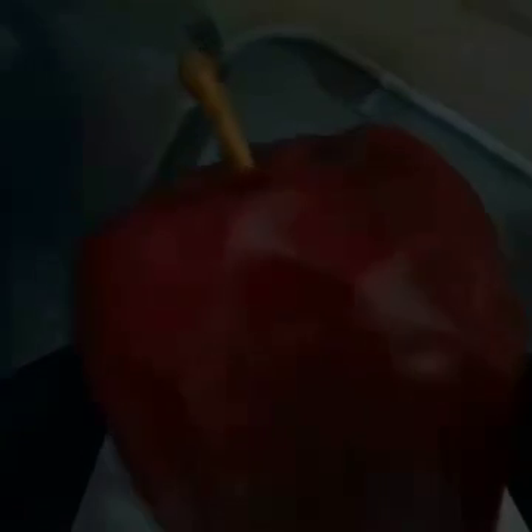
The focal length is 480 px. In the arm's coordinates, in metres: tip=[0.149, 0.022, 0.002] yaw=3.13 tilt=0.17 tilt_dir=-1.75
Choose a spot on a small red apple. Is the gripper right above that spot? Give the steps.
Small red apple: at (308, 325)
Where the gripper would land: (295, 353)
Error right in the image ≈ -0.002 m
Error up in the image ≈ 0.017 m
Image right, in the arm's axes = (cos(yaw), sin(yaw)) = (cos(3.13), sin(3.13)) = (-1.000, 0.012)
Image up, in the arm's axes = (-sin(yaw), cos(yaw)) = (-0.012, -1.000)
Move = error right × image right + error up × image up = -0.002 × (-1.000, 0.012) + 0.017 × (-0.012, -1.000) = (0.002, -0.017) m
Target = tip + move = (0.149, 0.022) + (0.002, -0.017) = (0.151, 0.005) m
Distance to move = √(0.002² + (-0.017)²) = 0.017 m
Lined up (within 0.02 m)? 0.017 < 0.02, so yes
